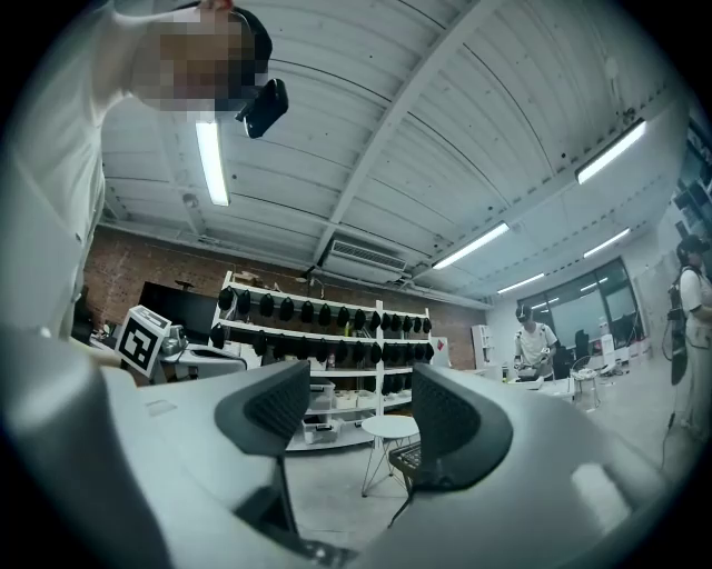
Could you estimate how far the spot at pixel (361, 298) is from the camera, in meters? 3.04 metres
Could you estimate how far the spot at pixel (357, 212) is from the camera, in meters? 2.02 metres
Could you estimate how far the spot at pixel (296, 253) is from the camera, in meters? 2.90 metres
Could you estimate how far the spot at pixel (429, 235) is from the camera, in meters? 2.34 metres
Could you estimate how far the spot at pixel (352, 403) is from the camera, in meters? 1.68 metres
